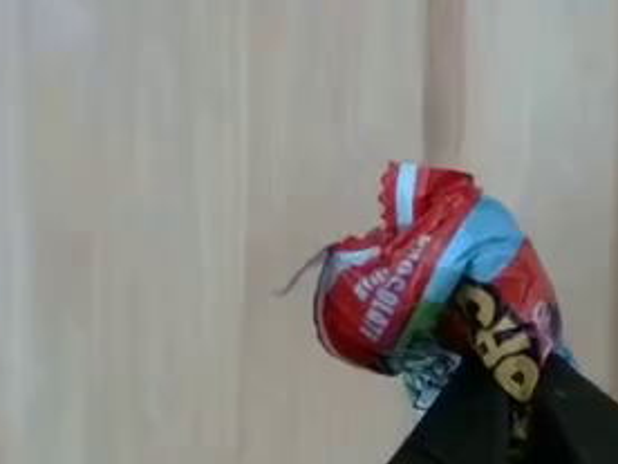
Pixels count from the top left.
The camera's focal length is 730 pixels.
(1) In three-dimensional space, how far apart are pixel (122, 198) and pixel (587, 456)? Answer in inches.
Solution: Estimated: 6.2 in.
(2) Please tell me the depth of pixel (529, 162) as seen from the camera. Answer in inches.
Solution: About 6.5 in from the camera.
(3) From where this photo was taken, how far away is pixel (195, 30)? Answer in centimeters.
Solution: Approximately 19.5 cm.
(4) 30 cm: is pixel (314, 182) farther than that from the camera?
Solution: No.
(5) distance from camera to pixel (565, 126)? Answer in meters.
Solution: Estimated at 0.161 m.
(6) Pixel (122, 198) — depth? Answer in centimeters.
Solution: Somewhere near 20.3 cm.
